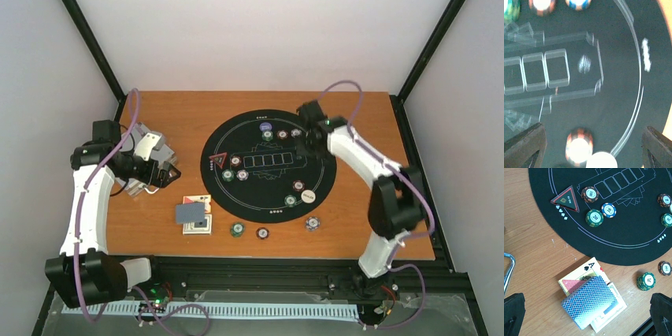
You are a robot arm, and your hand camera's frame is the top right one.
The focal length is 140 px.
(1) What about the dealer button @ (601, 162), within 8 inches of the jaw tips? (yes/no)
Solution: Yes.
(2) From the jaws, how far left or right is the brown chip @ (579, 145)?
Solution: Left 0.9 inches.
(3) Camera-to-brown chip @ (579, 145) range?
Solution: 7.6 inches.
